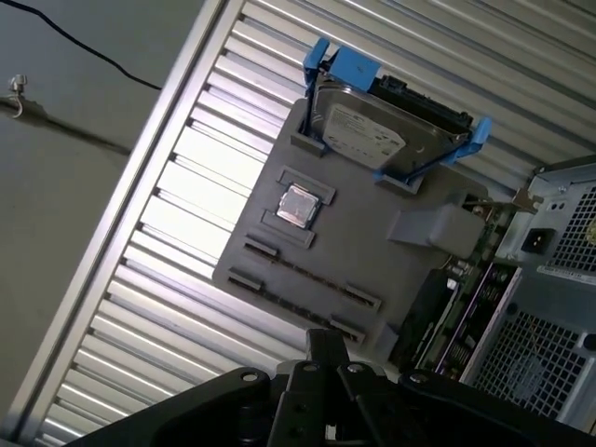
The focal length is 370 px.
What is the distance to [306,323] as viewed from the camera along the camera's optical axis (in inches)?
14.47

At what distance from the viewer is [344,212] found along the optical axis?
36.7 cm

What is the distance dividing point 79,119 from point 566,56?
1.251 metres

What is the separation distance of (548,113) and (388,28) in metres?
0.185

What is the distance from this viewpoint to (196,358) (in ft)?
1.231

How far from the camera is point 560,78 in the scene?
37.4 cm

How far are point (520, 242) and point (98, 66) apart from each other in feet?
4.173

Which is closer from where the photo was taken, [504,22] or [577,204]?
[577,204]

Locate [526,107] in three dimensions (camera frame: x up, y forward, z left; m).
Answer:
(0.124, 0.374, -0.234)

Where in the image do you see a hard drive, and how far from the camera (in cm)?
[372,135], 27.2 cm

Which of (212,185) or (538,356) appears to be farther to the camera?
(212,185)

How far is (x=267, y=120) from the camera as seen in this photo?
1.224ft

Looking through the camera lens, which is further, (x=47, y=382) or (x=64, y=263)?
(x=64, y=263)

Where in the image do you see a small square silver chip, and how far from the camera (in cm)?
[298, 206], 35.5 cm

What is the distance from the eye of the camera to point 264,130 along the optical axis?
1.223 ft

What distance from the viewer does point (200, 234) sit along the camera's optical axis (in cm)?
37.4

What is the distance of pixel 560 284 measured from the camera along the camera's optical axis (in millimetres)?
268

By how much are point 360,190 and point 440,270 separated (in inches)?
4.21

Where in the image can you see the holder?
[363, 246]

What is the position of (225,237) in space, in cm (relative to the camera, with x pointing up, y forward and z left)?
(-1.0, 37.4, 7.4)
